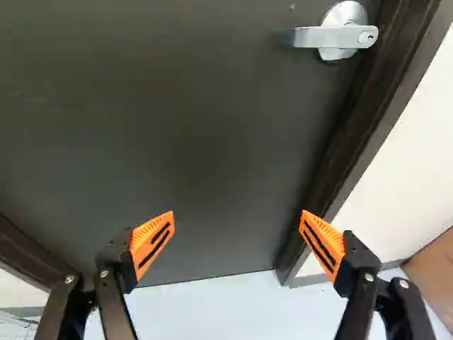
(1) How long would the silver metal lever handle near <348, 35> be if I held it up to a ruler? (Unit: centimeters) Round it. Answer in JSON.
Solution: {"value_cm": 13}
